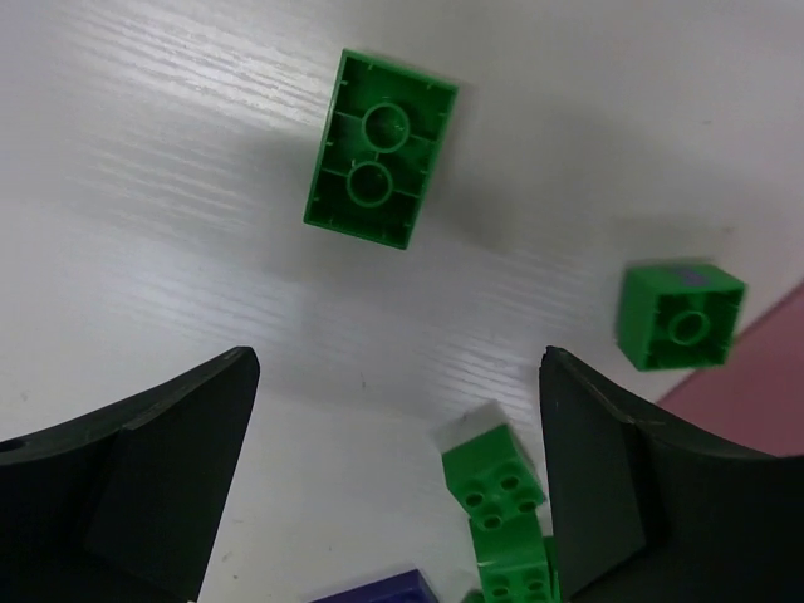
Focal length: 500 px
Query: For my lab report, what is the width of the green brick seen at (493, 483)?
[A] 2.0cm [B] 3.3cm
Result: B
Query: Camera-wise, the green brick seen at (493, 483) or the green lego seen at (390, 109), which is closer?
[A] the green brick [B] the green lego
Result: B
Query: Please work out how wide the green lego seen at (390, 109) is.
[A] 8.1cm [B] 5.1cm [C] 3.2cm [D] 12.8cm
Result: C
